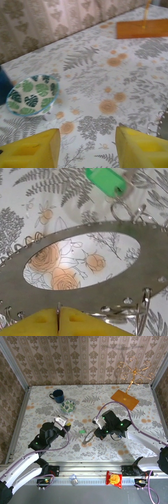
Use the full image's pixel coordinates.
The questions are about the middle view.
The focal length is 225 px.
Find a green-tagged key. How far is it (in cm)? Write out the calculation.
Position in the image: (106, 179)
Edges: (98, 188), (112, 170)
Apparent size = √((112 - 98)² + (188 - 170)²) = 23 px
True size ≈ 2.1 cm
Distance from the camera = focal length · true size / apparent size = 225 · 2.1 / 23 = 20.5 cm
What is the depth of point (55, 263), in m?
0.233
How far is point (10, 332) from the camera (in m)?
0.071
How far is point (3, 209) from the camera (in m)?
0.265
